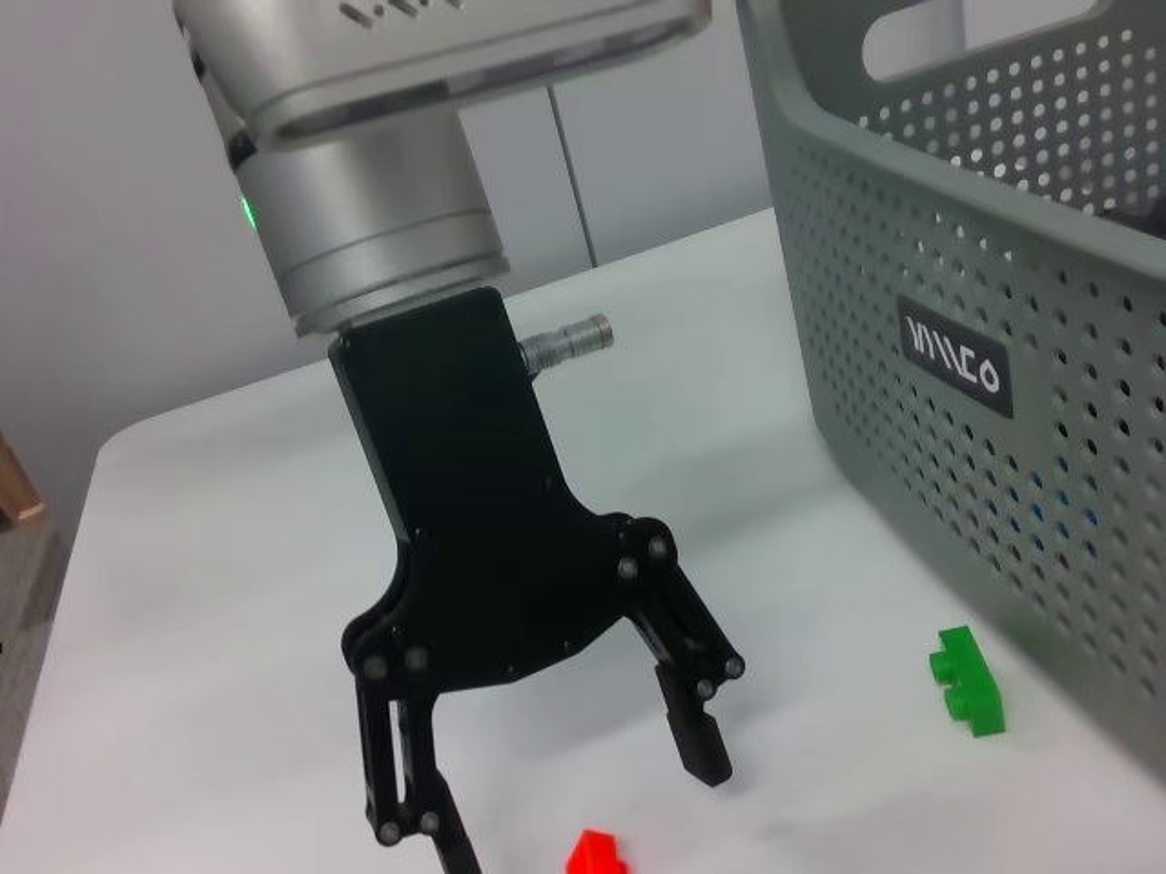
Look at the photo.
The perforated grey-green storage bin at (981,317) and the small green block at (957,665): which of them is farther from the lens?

The small green block.

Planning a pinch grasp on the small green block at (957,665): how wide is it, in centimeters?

Approx. 1.4 cm.

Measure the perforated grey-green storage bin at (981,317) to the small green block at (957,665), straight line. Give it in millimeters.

Approx. 108 mm.

